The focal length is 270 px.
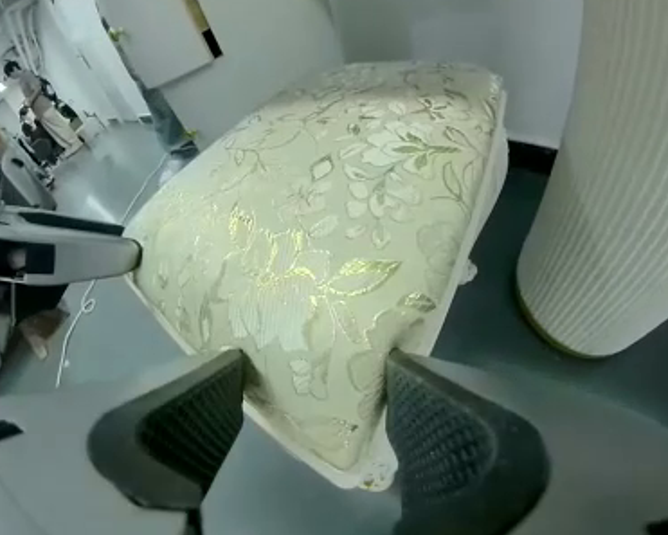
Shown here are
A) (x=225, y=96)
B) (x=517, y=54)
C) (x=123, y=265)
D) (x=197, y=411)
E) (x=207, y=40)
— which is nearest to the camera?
(x=197, y=411)

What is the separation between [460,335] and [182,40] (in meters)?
0.665

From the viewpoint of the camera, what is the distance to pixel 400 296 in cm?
10.3

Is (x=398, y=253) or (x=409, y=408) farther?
(x=398, y=253)

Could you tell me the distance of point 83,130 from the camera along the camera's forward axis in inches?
116.53

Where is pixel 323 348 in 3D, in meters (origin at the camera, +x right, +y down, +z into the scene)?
(-0.004, 0.031, 0.103)

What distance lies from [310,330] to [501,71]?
73.6cm

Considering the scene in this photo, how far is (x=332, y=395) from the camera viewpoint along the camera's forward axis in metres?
0.103

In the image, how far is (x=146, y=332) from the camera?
670 mm

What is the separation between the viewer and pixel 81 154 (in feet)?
8.377

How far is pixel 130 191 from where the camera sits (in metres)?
1.267

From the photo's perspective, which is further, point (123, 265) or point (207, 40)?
point (207, 40)

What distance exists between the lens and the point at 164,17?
0.242 meters

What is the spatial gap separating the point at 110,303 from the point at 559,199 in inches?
46.53

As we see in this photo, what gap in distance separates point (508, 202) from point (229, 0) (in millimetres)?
710

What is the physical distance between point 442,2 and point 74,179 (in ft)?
10.419

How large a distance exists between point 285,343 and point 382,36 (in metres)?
0.801

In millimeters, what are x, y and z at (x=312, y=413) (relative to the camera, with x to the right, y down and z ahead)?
(-8, 58, 104)

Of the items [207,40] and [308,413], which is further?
[207,40]

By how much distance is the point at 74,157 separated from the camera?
2597 mm

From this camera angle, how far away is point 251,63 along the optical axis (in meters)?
0.338

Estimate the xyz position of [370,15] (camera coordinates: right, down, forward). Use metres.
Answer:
(0.106, -0.647, 0.526)

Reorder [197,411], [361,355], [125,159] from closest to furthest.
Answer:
[197,411], [361,355], [125,159]
